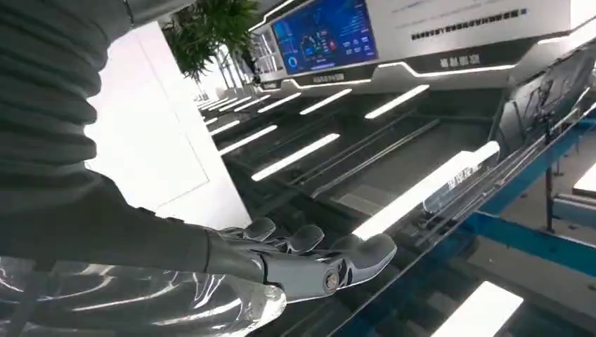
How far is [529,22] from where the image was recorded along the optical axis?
156.91 inches

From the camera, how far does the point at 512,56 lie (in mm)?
4282

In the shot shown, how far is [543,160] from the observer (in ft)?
8.309

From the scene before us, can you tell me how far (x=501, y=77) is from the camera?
4487mm

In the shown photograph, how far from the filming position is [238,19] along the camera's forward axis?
2.291 m

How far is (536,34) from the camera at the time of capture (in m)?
3.976

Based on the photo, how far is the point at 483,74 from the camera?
463.6 cm

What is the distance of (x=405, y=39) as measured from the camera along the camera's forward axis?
5365mm

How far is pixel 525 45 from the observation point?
13.508 ft
